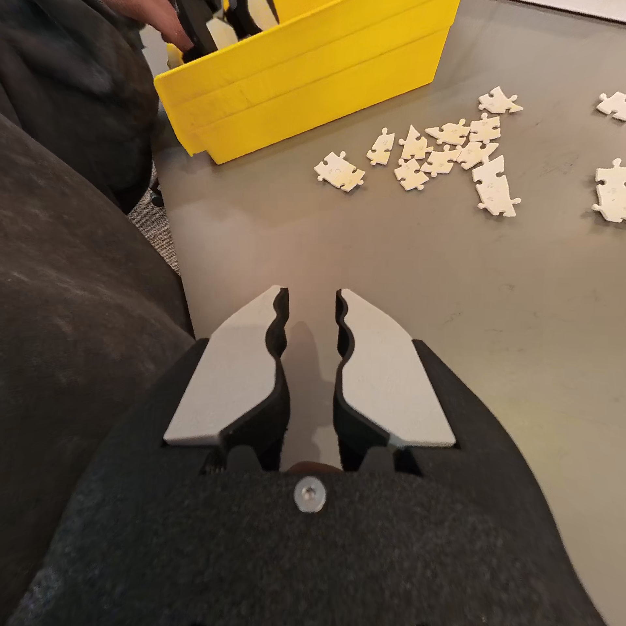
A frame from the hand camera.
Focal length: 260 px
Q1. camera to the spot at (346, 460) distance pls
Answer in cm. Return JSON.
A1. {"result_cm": 20.1}

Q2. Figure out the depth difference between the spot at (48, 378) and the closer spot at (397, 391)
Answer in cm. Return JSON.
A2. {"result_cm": 4.8}

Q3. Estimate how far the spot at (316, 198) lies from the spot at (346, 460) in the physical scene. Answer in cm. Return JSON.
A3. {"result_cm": 24.8}

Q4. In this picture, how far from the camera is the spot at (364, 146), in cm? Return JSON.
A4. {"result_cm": 28.8}

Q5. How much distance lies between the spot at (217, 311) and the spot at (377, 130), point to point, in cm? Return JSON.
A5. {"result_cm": 26.2}

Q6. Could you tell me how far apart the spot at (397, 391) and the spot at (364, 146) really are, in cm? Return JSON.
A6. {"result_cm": 29.7}

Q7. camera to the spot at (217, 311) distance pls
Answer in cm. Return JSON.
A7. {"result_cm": 26.1}

